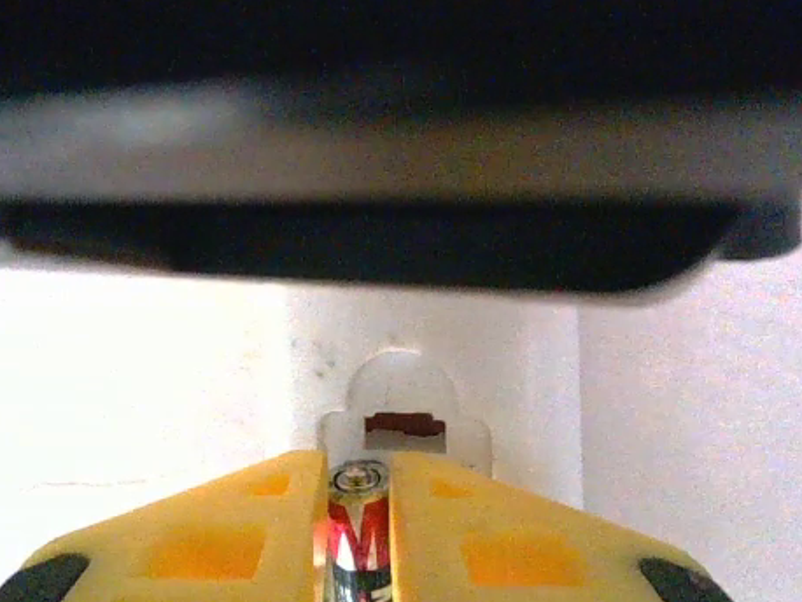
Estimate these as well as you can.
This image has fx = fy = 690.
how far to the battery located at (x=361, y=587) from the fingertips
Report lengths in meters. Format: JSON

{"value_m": 0.014}

